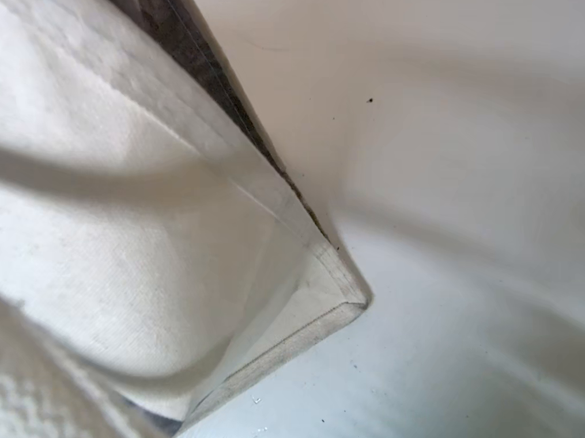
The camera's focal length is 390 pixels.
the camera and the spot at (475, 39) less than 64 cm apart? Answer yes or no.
yes
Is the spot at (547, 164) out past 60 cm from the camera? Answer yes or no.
no
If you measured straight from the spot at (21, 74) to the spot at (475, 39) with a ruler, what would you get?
29.3 cm
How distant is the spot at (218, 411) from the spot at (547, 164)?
25.8 cm
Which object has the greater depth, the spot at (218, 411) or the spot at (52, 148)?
the spot at (218, 411)
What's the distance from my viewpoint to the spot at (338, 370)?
24.9 cm
